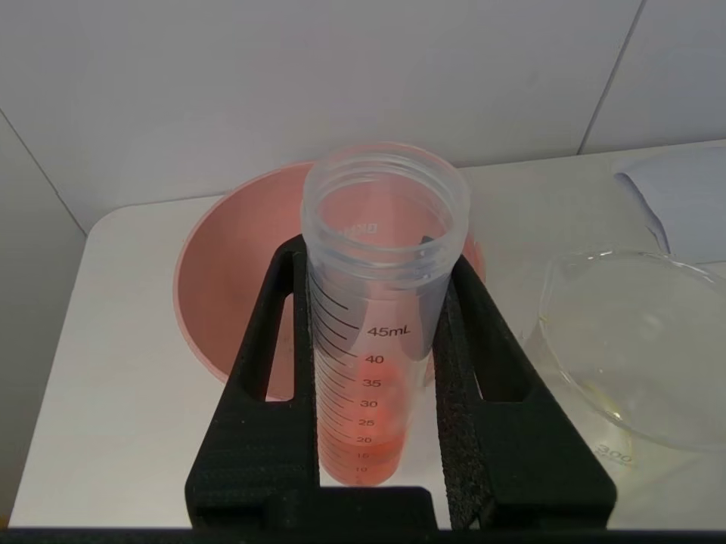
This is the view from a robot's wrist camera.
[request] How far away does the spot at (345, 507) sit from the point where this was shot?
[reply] I'd say 61 millimetres.
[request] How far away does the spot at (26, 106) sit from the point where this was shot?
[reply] I'd say 279 millimetres.
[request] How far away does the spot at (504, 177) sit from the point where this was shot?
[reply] I'd say 383 millimetres.
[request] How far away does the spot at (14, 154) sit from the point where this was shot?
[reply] I'd say 301 millimetres.
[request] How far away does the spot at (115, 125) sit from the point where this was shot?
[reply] I'd say 305 millimetres.
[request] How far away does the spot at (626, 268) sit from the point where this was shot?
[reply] I'd say 208 millimetres.
